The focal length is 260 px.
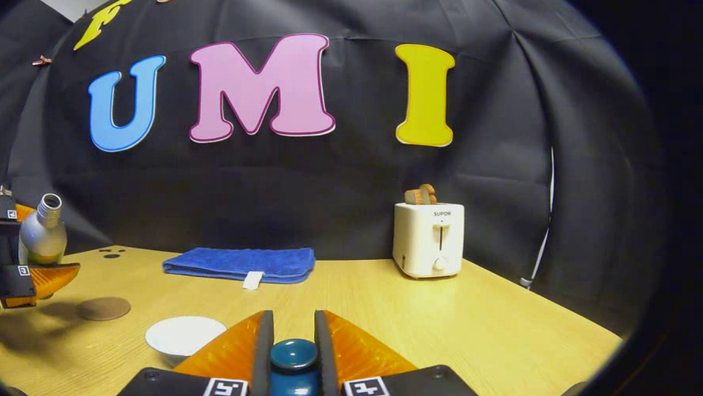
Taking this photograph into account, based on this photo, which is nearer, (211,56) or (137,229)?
(211,56)

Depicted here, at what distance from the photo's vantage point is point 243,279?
0.48m

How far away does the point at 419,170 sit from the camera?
2.173 feet

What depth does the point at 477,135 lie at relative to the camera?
0.63 m

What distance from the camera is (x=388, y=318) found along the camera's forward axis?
34.1 cm

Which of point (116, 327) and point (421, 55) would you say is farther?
point (421, 55)

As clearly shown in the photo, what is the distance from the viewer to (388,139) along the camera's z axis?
2.081 feet

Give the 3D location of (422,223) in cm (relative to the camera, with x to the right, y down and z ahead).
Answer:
(14.7, 5.8, 50.0)

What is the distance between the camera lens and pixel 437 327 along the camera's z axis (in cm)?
29.9

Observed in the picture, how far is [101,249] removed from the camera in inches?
21.71

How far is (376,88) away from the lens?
23.44 inches

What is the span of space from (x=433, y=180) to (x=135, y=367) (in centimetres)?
74.6

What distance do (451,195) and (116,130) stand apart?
104.7 cm

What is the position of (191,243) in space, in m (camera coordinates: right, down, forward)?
(-0.479, 0.159, 0.641)

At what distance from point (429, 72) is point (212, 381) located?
0.73 meters

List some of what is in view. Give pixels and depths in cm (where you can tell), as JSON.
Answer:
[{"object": "folded blue towel", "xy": [241, 263], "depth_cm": 54.5}, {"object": "water bottle", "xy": [42, 235]}, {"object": "teacup lid", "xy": [294, 374], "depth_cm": 8.1}, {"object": "white toaster", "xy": [427, 238], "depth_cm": 49.2}, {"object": "table", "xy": [496, 341]}, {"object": "round brown coaster", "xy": [103, 307], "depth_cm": 21.8}]

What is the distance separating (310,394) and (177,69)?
0.84m

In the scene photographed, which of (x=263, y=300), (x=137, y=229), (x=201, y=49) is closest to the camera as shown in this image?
(x=263, y=300)
